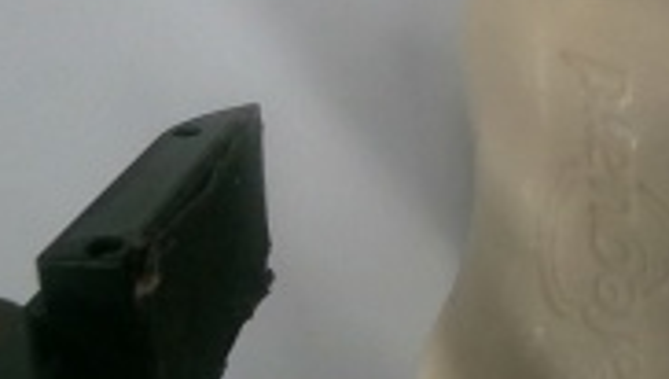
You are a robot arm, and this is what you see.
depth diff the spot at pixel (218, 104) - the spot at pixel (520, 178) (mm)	37
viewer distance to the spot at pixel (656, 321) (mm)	118
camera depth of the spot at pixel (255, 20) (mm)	153
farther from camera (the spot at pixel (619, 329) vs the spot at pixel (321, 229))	spot at pixel (321, 229)
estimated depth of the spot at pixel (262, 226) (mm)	113
